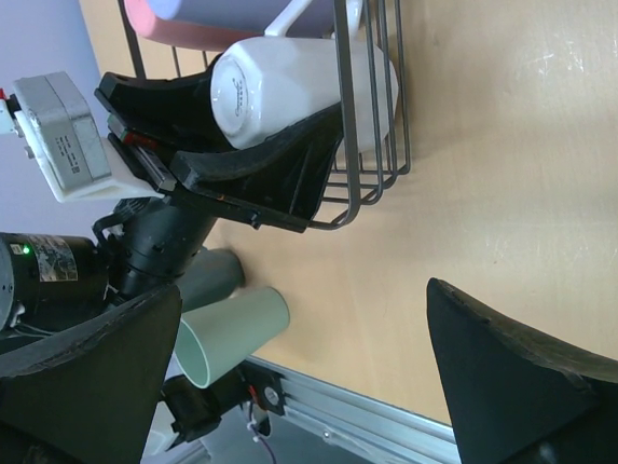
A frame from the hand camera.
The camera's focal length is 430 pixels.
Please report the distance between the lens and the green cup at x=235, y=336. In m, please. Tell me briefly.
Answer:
Looks like 0.471 meters.
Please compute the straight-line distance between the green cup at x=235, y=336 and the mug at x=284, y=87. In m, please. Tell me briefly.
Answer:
Around 0.305 meters, point to point.
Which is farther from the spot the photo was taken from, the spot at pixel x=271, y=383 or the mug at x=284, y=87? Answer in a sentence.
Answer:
The spot at pixel x=271, y=383, it's more distant.
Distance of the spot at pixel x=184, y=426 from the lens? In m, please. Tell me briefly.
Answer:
About 0.565 meters from the camera.
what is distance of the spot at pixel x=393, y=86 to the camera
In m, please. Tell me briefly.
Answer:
Close to 0.304 meters.
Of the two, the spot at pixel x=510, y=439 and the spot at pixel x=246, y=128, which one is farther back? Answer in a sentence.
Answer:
That's the spot at pixel x=246, y=128.
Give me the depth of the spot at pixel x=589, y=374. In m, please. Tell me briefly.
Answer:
0.067 meters.
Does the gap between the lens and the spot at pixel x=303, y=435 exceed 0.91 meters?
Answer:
No.
